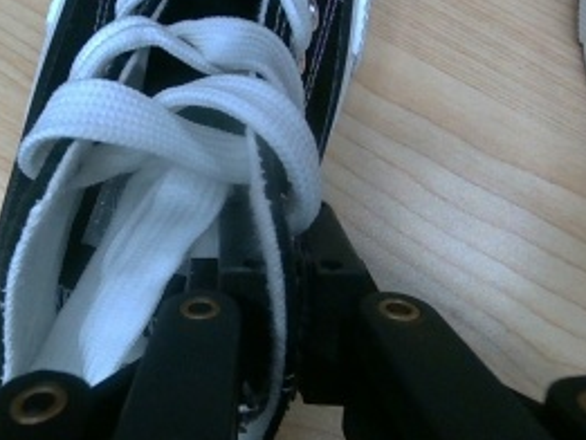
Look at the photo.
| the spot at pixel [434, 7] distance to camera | 0.177 m. |
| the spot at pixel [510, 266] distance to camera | 0.161 m. |
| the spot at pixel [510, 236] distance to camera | 0.163 m. |
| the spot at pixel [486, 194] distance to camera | 0.165 m. |
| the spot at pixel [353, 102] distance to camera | 0.165 m. |
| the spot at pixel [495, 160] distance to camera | 0.168 m. |
